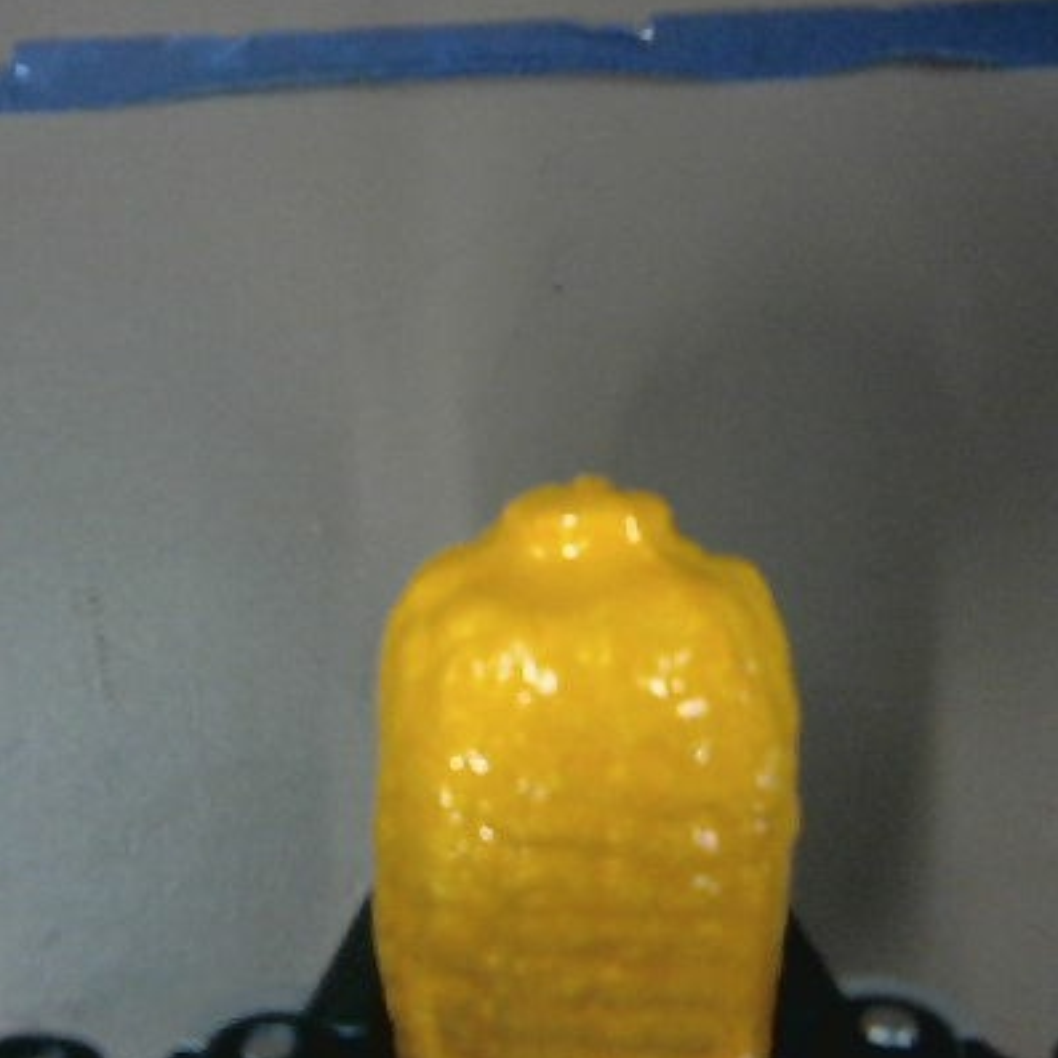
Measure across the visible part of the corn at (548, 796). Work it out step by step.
True size ≈ 3.9 cm
Edges: (379, 796), (795, 796)
Size in pixels = 795 − 379 = 416 px
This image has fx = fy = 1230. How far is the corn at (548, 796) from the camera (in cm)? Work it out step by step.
Depth = focal length × true size ÷ size in pixels = 1230 × 3.9 ÷ 416 = 11.5 cm
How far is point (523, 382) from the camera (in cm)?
18.2
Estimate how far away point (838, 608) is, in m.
0.190
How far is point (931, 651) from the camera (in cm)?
19.1
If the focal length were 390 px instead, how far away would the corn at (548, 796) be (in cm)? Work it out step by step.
Depth = focal length × true size ÷ size in pixels = 390 × 3.9 ÷ 416 = 3.7 cm
